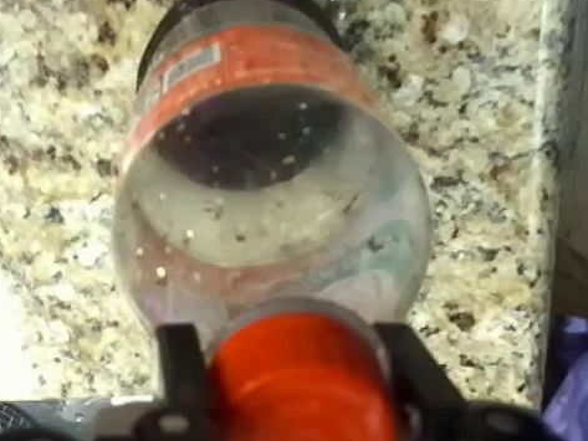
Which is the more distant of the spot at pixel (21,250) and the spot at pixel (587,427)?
spot at pixel (587,427)

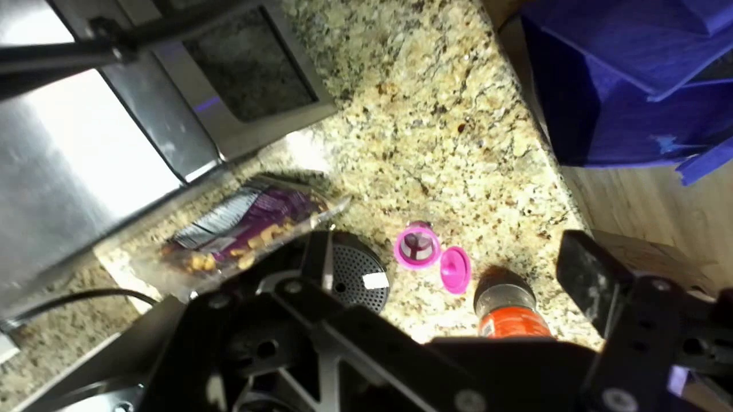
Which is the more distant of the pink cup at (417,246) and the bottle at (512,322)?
pink cup

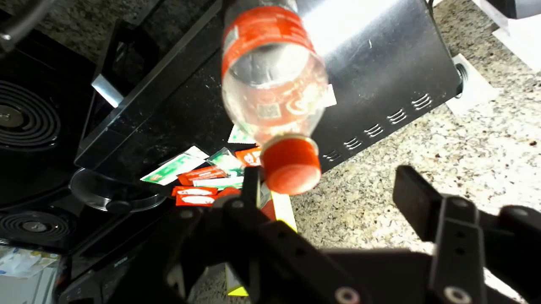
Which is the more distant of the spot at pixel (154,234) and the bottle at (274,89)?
bottle at (274,89)

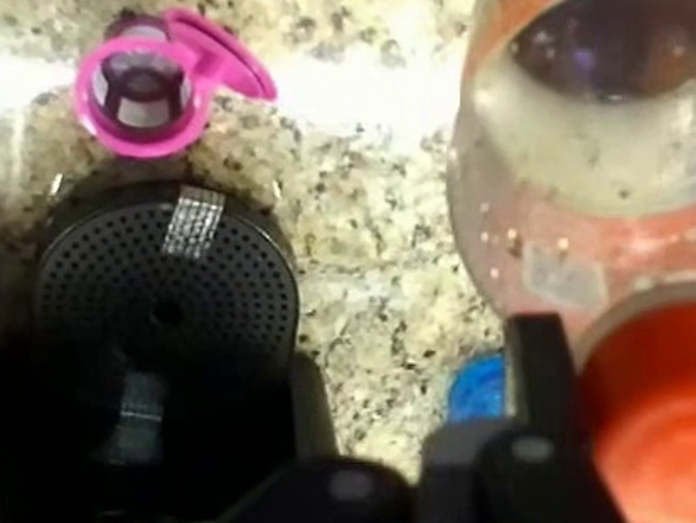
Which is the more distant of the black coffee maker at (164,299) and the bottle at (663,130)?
black coffee maker

